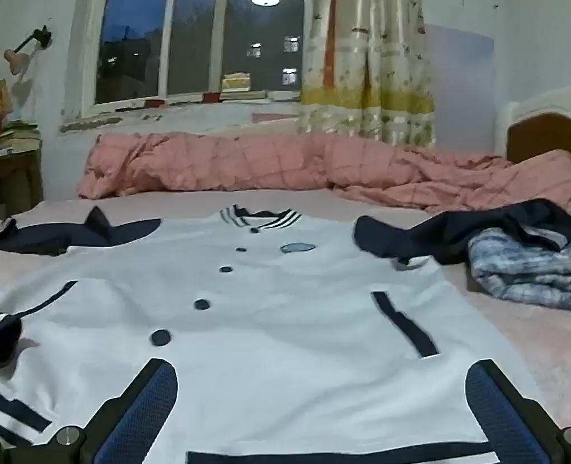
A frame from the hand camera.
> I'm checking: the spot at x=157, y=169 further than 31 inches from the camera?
Yes.
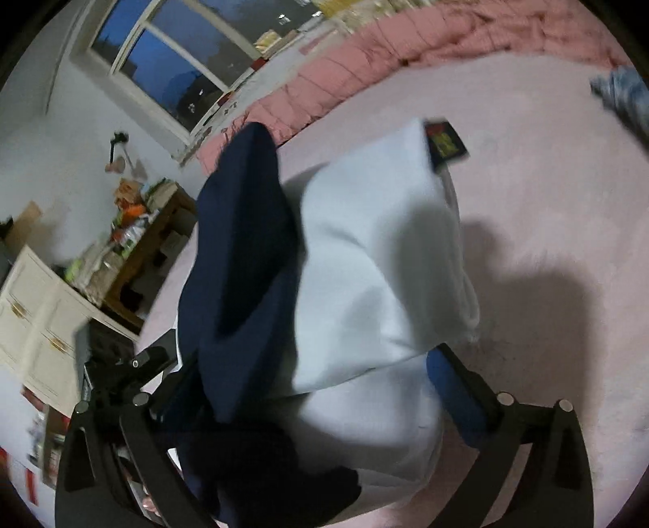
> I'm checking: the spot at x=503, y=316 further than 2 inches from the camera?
Yes.
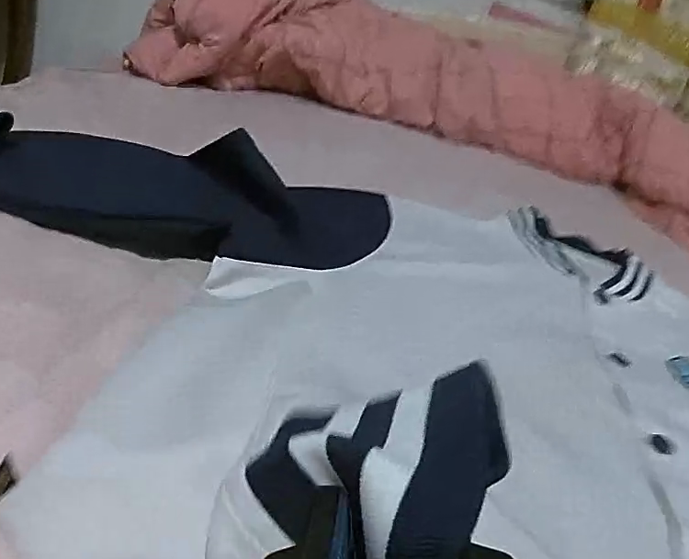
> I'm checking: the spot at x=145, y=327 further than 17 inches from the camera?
No.
